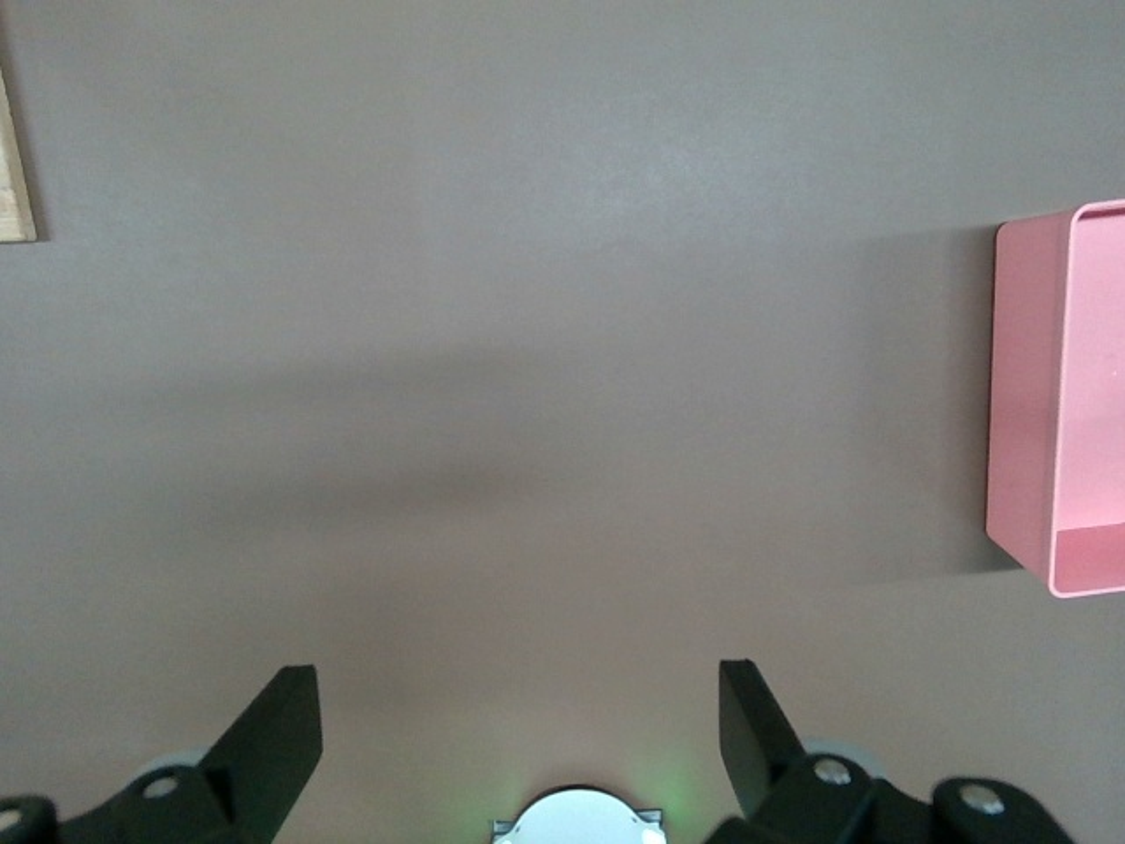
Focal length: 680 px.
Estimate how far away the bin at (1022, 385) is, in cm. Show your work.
Actual size ≈ 31.5 cm
Edge pixels: (1055, 215), (1055, 595)
Size in pixels = 595 − 215 = 380 px
Depth = focal length × actual size ÷ size in pixels = 680 × 31.5 ÷ 380 = 56.4 cm
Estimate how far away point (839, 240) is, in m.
0.591
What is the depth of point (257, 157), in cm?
56.2
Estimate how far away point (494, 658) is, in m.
0.678
